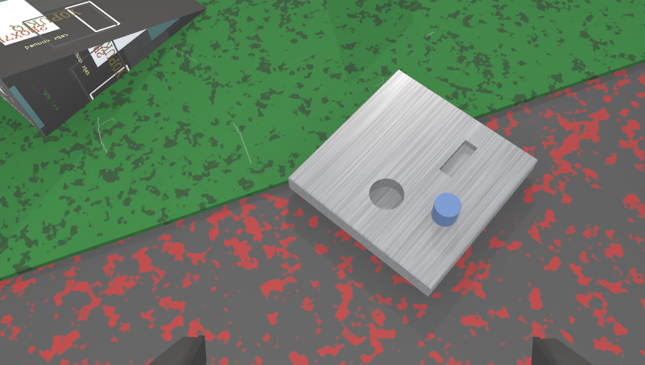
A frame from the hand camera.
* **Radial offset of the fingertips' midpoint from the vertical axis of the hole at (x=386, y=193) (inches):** 3 in
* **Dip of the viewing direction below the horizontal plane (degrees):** 62°
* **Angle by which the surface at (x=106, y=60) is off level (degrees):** 90°
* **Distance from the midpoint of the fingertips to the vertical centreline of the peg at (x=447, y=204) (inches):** 3 in
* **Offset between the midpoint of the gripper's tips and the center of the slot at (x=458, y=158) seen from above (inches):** 4 in
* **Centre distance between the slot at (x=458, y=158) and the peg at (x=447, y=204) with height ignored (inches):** 1 in
